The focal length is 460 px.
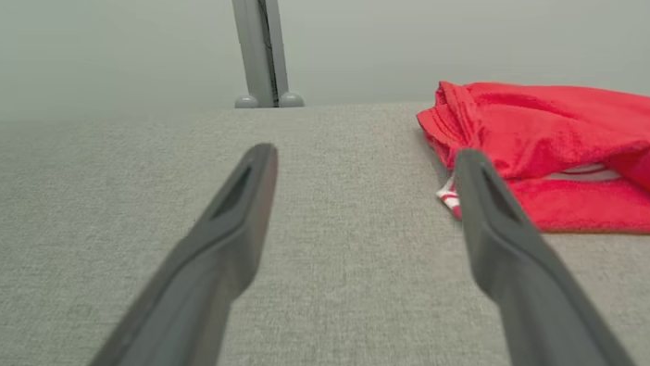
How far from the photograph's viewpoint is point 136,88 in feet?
2.421

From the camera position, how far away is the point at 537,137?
28.0cm

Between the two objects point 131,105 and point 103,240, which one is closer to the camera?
point 103,240

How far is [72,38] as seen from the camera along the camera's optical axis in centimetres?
69.4

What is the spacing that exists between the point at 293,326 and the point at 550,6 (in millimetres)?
600

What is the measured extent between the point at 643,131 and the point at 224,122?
1.096ft

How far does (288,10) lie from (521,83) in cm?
37.8

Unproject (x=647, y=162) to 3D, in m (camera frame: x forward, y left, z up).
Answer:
(0.256, -0.196, 0.011)

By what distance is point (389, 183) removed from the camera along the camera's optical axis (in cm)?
30.7

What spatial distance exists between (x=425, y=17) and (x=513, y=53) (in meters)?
0.149

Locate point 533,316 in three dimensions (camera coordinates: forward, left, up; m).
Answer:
(0.069, -0.032, -0.020)

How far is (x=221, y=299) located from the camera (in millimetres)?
80

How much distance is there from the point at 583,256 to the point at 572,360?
0.694 feet

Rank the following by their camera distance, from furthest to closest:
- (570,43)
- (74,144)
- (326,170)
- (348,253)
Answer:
(570,43) > (74,144) > (326,170) > (348,253)

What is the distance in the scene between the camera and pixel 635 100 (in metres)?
0.334

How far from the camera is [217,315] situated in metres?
0.078

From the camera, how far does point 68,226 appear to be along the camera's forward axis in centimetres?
29.5

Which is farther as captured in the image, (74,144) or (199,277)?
(74,144)

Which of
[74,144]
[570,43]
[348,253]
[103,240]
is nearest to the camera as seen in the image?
[348,253]

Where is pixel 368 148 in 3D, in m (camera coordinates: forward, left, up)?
(0.348, -0.034, 0.027)

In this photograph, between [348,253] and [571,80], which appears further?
[571,80]

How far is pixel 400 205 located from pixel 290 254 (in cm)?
7.7

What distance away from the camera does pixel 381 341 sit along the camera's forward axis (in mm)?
213
